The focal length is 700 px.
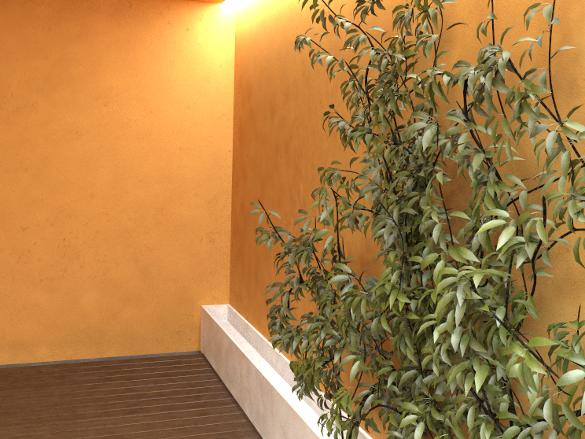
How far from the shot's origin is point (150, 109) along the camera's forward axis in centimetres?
577

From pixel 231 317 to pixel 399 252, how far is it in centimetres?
387

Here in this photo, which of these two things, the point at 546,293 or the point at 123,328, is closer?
the point at 546,293

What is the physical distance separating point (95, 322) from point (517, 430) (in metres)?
4.48

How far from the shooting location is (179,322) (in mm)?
6062

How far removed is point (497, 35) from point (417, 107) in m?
0.39

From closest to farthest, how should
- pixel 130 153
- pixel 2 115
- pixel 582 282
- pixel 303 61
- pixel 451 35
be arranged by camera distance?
pixel 582 282, pixel 451 35, pixel 303 61, pixel 2 115, pixel 130 153

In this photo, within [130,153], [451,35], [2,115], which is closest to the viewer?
[451,35]

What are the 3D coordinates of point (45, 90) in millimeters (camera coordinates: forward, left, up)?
(5485, 1960, 1025)

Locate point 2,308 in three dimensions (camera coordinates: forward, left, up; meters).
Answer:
(5.57, 2.31, -0.70)

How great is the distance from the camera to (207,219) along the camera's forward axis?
604 centimetres

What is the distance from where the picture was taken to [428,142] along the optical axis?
210 centimetres

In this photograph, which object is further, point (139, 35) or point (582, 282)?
point (139, 35)

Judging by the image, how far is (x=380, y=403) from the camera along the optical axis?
3372 mm

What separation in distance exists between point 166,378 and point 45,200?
1716 millimetres

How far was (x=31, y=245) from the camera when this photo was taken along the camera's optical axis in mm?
5592

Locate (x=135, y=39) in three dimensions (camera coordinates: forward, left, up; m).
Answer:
(5.67, 1.29, 1.47)

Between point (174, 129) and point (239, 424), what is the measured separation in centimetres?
254

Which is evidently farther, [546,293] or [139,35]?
[139,35]

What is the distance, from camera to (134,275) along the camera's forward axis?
5.89 metres

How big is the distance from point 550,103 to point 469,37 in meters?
0.55

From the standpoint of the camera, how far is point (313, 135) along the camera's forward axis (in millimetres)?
4187

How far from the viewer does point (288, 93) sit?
182 inches
